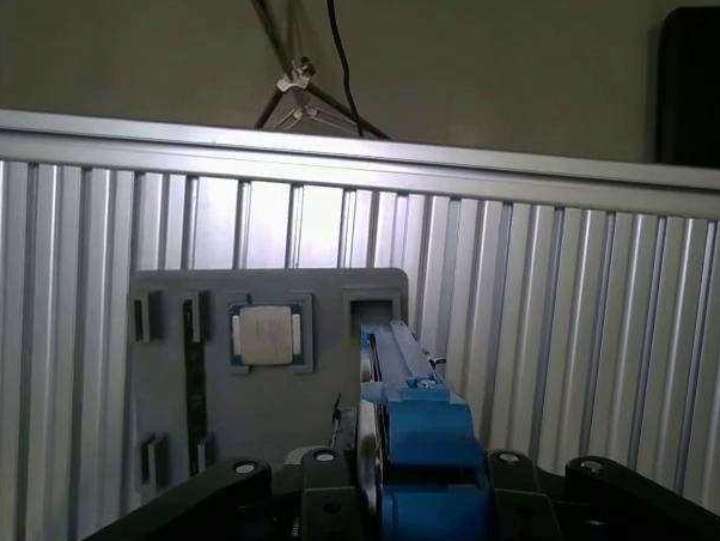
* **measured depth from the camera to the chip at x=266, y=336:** 34 cm
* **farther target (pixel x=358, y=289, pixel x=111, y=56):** Pixel x=111, y=56
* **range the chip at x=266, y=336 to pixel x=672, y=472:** 33 cm
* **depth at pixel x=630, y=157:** 117 cm
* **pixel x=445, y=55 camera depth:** 118 cm
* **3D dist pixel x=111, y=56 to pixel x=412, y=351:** 128 cm
